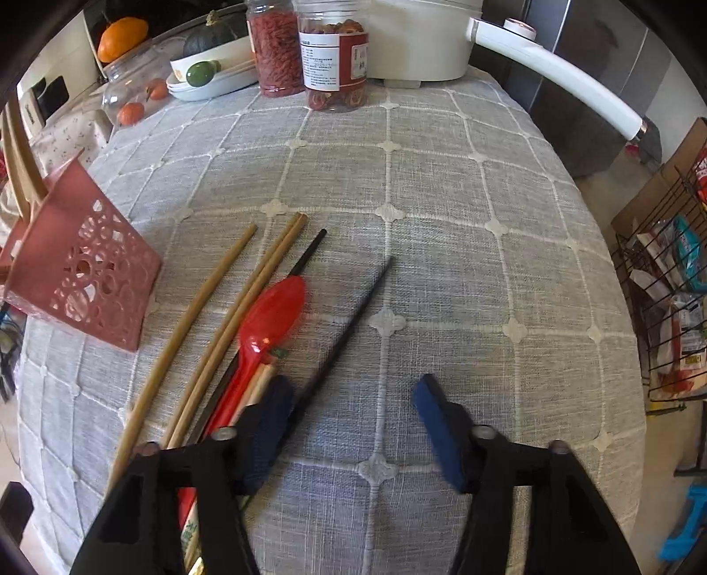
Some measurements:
deeper of the spot at pixel (256, 88) and the spot at pixel (446, 401) = spot at pixel (256, 88)
more remote of the spot at pixel (427, 412) and the spot at pixel (450, 243) = spot at pixel (450, 243)
the spot at pixel (279, 326) depth (cm) = 12.1
measured depth of the spot at pixel (557, 410) (cm) = 11.3
the spot at pixel (323, 298) distance from lens (cm) = 13.8
